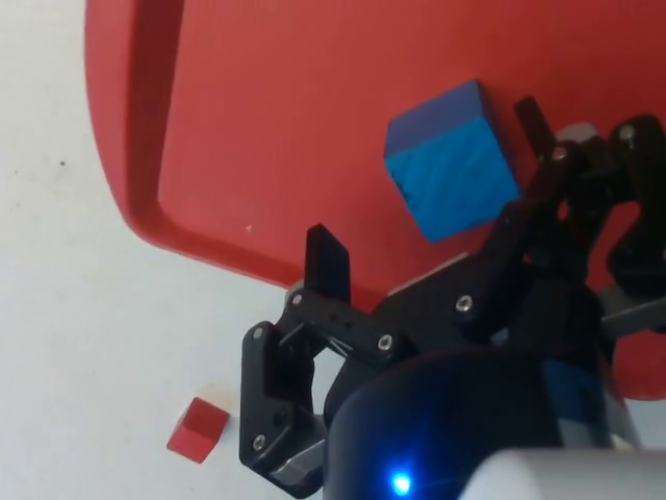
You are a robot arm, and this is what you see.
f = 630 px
sensor-to-point column 237, row 328 distance:
424 millimetres
sensor-to-tray near column 260, row 125 distance:
336 millimetres
point column 274, row 199 z-depth:
361 millimetres
point column 190, row 451 depth:
457 millimetres
far object point column 477, row 91 vs point column 59, row 447:
point column 59, row 447
3D dist point column 36, row 95 to the tray near column 260, row 125:
122 millimetres
point column 36, row 95 depth (from camera):
343 millimetres
